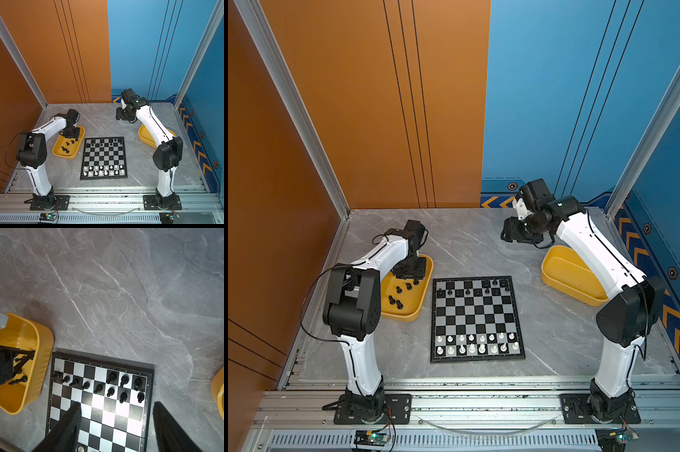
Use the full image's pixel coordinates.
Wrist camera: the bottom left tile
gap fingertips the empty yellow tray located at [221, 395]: 0.198 metres
